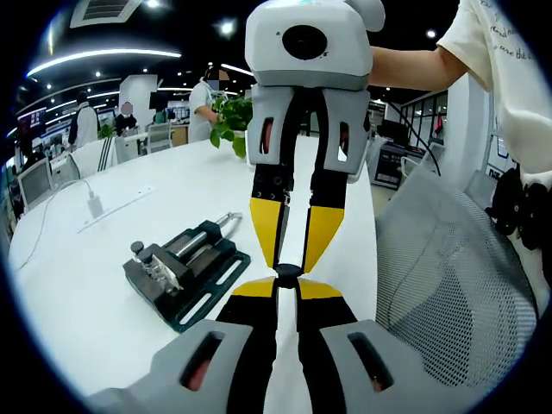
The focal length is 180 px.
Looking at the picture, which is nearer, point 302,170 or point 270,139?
point 270,139

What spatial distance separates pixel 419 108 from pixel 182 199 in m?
5.95

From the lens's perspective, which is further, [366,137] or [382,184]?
[382,184]

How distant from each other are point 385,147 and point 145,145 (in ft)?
13.63

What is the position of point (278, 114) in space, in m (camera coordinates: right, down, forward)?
(-0.003, -0.059, 0.114)

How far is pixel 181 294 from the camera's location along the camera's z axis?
6.35 inches

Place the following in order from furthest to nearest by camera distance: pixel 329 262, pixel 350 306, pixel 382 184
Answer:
1. pixel 382 184
2. pixel 329 262
3. pixel 350 306

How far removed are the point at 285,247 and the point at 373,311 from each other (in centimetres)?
16.9

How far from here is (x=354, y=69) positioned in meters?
0.08

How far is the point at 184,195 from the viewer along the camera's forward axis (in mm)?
429

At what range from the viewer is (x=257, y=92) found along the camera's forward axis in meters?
0.12

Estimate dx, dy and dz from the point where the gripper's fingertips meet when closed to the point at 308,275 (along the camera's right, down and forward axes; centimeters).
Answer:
(3.2, 4.4, 12.0)

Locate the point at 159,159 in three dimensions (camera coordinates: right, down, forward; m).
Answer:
(-0.628, -0.210, 0.761)

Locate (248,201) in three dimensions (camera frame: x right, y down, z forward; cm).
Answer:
(-7.9, 0.1, 42.4)

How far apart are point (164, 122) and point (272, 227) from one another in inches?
166.49

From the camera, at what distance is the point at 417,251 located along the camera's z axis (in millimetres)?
215

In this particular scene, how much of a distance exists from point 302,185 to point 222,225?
318mm

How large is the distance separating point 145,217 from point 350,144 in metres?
0.41

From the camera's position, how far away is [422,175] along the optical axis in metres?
0.28

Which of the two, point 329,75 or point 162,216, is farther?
point 162,216

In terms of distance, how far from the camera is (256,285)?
3.76 inches

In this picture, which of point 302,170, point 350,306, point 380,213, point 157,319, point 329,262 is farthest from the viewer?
point 302,170

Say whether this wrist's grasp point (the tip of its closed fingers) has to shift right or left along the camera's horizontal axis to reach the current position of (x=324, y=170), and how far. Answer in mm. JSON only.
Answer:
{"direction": "right", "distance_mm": 22}

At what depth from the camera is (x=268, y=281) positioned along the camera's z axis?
0.10 metres

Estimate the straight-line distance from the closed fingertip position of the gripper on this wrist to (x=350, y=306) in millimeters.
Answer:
130

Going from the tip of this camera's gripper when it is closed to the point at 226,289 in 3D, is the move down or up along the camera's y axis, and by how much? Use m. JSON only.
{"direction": "down", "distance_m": 0.050}

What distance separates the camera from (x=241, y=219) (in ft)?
1.15
